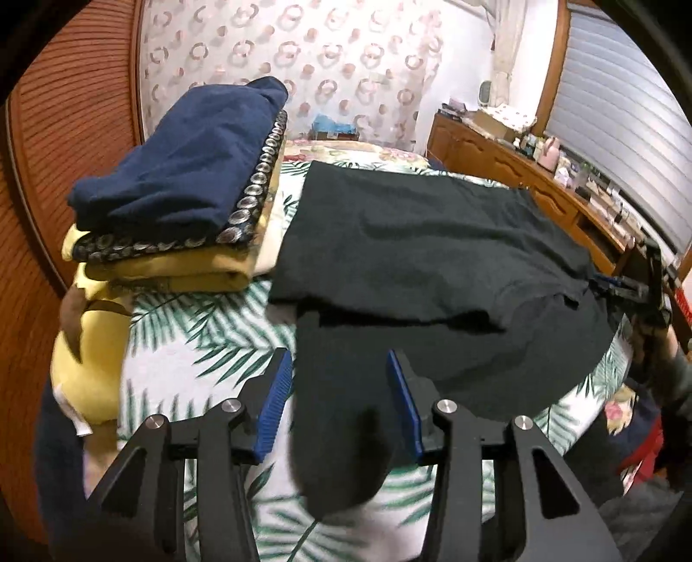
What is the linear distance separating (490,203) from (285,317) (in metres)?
0.381

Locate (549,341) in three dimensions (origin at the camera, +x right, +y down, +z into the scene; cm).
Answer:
(20.3, 4.8, 19.6)

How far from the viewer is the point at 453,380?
162 millimetres

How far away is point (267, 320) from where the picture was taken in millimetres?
184

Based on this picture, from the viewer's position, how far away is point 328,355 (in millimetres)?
166

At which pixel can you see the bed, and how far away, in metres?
(182, 359), 0.151 metres

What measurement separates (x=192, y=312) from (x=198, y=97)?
26.2cm

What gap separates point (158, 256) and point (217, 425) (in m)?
0.146

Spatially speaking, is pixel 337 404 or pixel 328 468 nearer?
pixel 328 468

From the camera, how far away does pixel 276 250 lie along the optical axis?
0.217m

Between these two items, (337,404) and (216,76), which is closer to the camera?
(337,404)

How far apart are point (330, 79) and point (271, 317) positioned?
6.791ft

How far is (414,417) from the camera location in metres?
0.076

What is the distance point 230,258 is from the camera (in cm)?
17.1

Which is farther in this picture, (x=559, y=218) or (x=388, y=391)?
(x=559, y=218)

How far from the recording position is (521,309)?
0.726ft

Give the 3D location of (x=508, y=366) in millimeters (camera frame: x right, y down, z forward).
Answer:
(132, 59, 172)

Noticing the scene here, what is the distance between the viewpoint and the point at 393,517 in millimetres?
106
